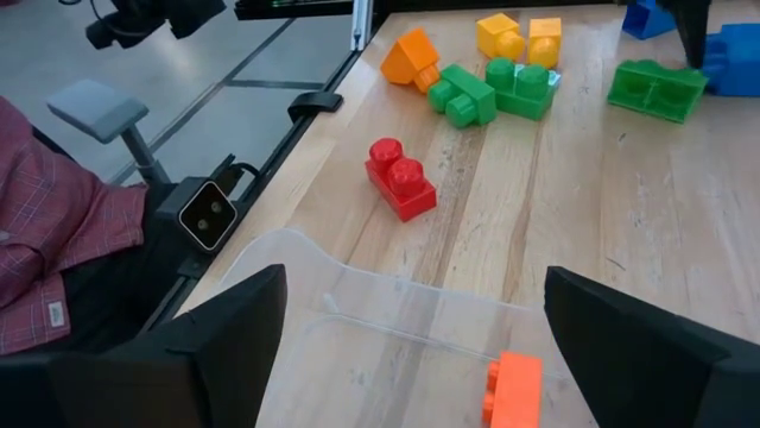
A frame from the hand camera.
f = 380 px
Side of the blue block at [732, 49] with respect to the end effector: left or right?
right

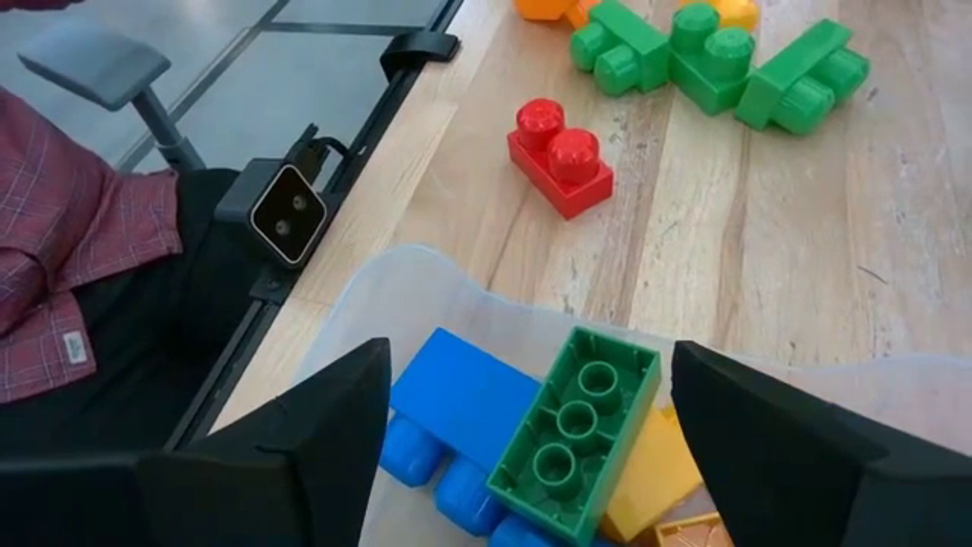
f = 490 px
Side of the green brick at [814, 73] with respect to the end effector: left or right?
right

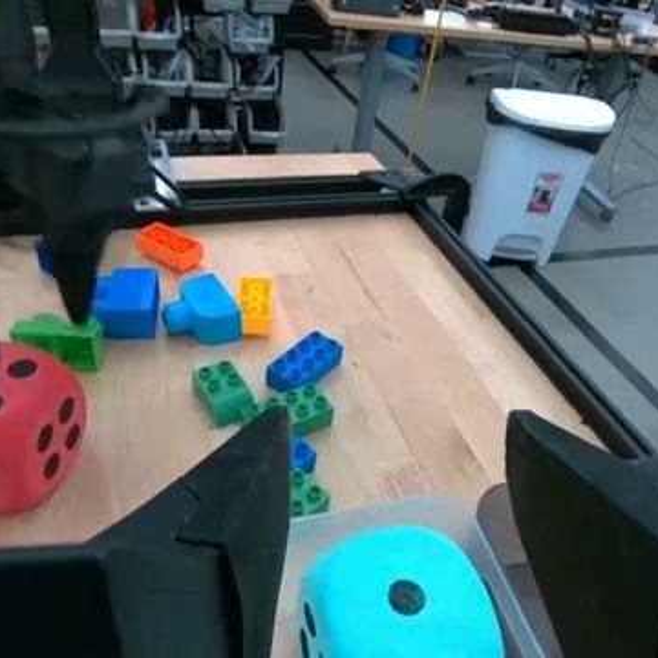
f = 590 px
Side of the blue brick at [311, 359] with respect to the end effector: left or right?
left

